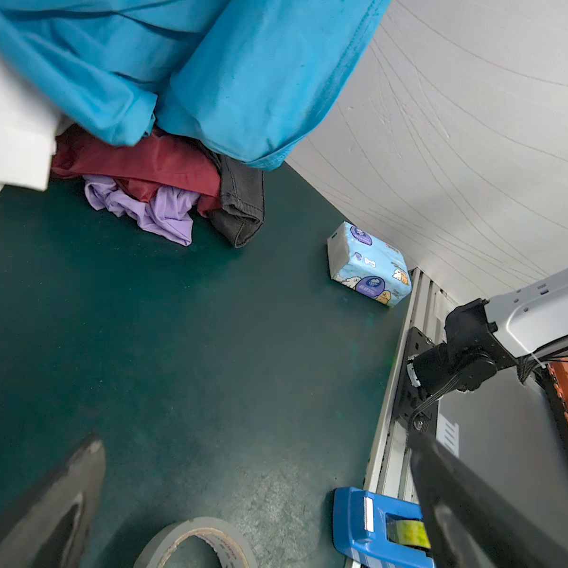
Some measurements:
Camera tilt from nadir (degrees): 50
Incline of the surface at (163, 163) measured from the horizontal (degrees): 25
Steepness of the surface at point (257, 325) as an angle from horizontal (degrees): 0
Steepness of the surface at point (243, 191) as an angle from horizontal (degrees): 24
